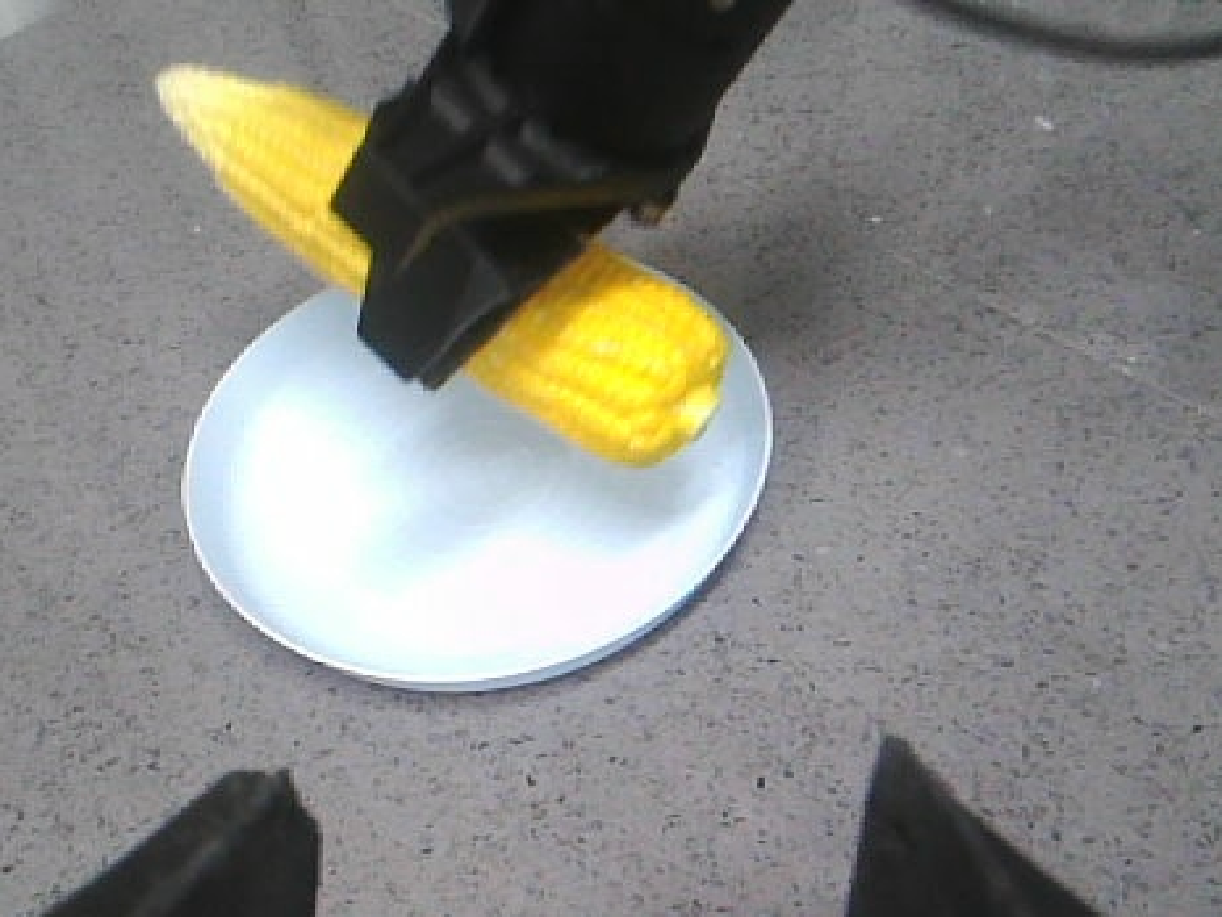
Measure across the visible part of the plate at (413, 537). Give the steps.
Physical span ≈ 17.5 cm
Edge pixels: (184, 474), (748, 519)
Span in pixels = √((748 − 184)² + (519 − 474)²) = 566 px
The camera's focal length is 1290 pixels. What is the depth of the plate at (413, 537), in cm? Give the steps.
Distance = focal length × physical span ÷ span in pixels = 1290 × 17.5 ÷ 566 = 39.9 cm
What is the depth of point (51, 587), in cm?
40.8
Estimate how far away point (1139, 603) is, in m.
0.36
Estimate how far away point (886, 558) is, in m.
0.38
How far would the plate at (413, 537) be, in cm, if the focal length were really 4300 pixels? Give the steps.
Distance = focal length × physical span ÷ span in pixels = 4300 × 17.5 ÷ 566 = 133.0 cm
